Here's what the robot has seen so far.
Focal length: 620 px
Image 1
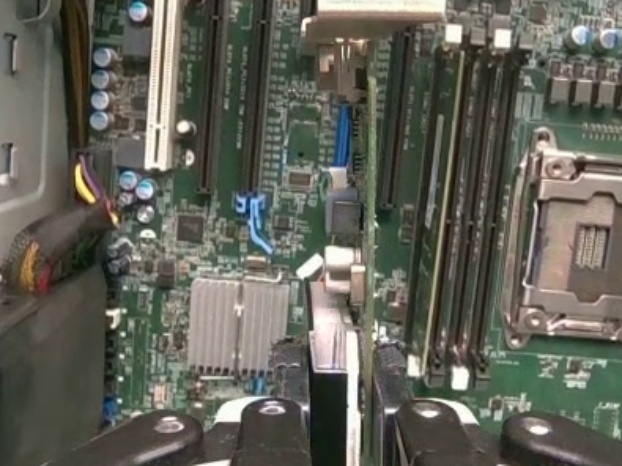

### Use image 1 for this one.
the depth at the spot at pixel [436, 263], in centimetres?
25.3

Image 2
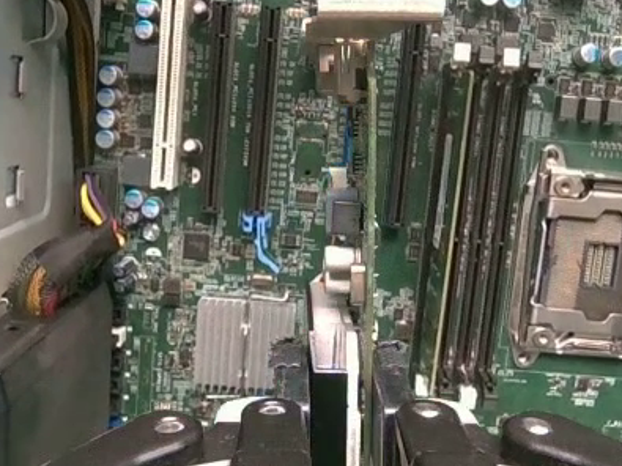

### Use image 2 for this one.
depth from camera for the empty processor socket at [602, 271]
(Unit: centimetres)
28.4

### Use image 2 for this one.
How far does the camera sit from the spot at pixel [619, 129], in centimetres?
27.3

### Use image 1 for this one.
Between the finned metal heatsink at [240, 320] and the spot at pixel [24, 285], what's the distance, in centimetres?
9.9

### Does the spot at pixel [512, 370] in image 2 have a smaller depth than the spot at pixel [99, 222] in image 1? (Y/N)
N

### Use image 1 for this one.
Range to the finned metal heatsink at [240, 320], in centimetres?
28.5

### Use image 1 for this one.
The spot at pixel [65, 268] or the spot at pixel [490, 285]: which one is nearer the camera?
spot at pixel [65, 268]

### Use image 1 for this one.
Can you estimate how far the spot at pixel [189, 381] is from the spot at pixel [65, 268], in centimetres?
9.2

